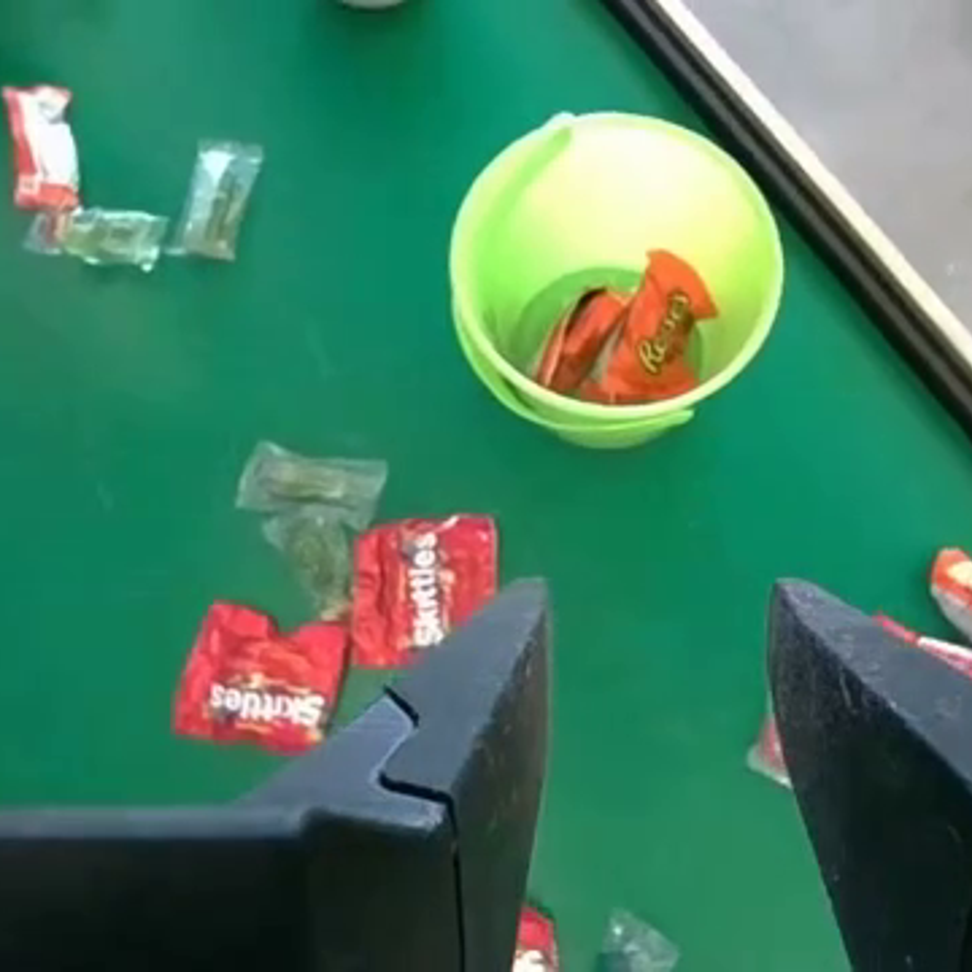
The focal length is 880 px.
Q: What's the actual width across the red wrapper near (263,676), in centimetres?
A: 8.0cm
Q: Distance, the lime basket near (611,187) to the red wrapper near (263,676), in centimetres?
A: 30.1cm
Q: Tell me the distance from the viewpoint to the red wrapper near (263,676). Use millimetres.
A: 441mm
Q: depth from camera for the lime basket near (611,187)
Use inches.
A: 17.4in
